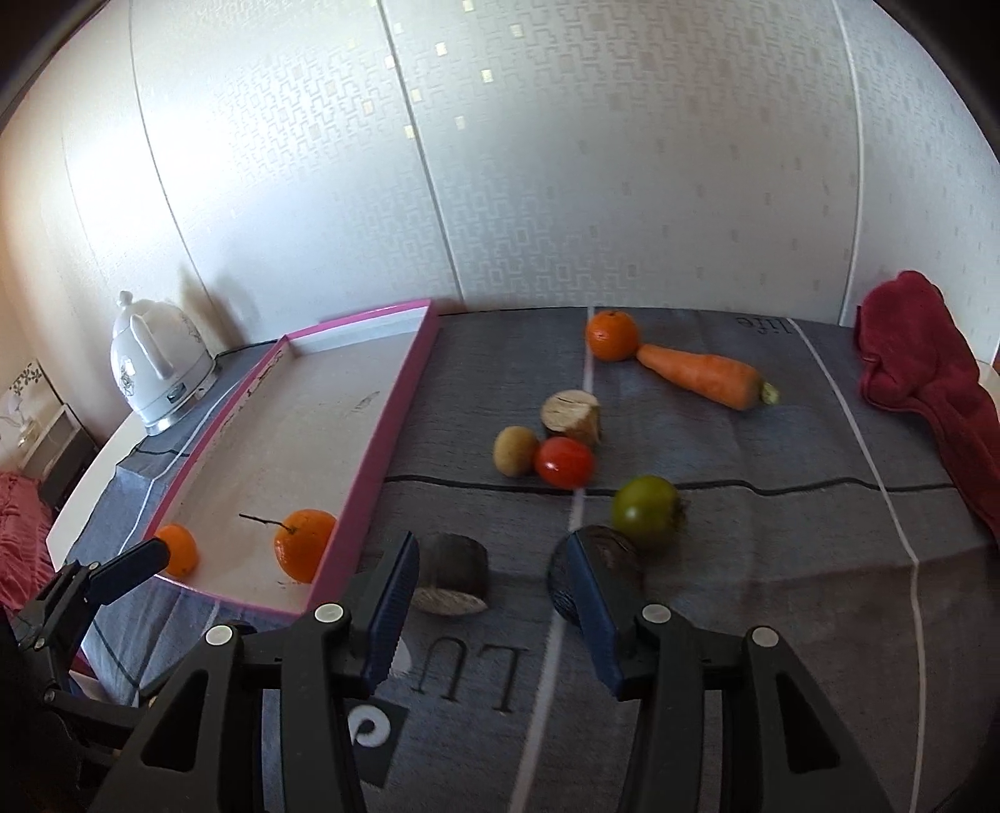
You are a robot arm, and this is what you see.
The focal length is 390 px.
Q1. Calling sorted(objects, key=lambda o: o.y) on pixel coordinates with y pointing down, which is last, the green tomato seen at (647, 506) or the carrot?
A. the carrot
B. the green tomato
A1. B. the green tomato

Q2. From the middle of the image, which direction, right or left, should a sideways sweep go so that it meets the carrot on its way to the border?
A. left
B. right
A2. B. right

Q3. If this image were a map with north pointing down, which of the green tomato seen at (647, 506) or the carrot would lie further north?
A. the carrot
B. the green tomato
A3. B. the green tomato

Q4. A point further along the ray from the red tomato seen at (564, 461) past the carrot lies on which side of the carrot, right or left?
A. left
B. right
A4. B. right

